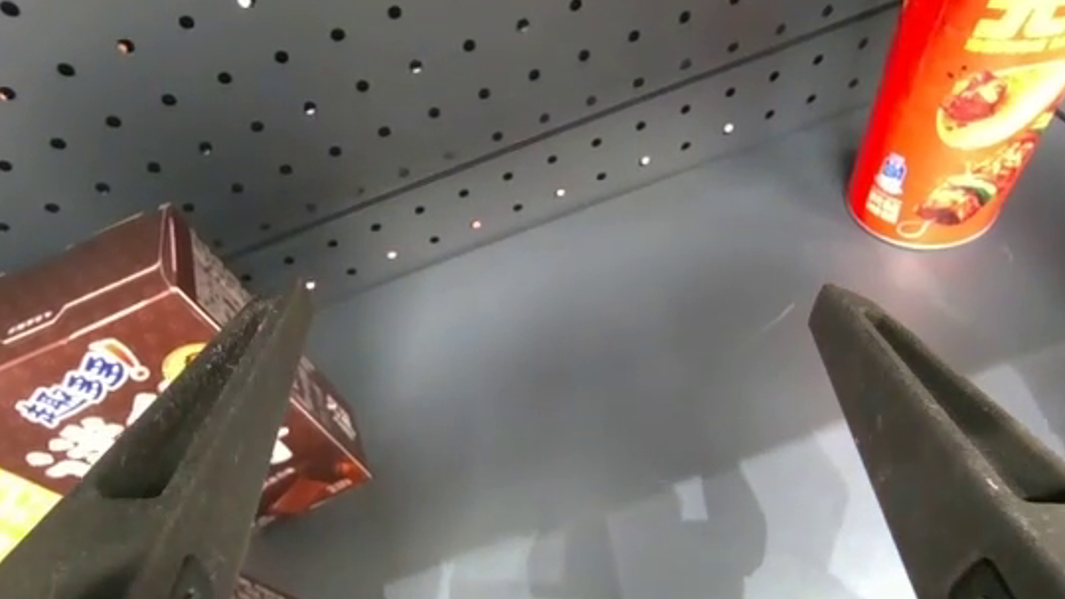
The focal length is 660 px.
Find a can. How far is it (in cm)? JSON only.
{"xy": [998, 34], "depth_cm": 22.5}
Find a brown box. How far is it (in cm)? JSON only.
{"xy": [46, 352], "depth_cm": 18.3}
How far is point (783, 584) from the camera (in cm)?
24.8
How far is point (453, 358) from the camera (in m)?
0.335
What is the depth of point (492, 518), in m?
0.285
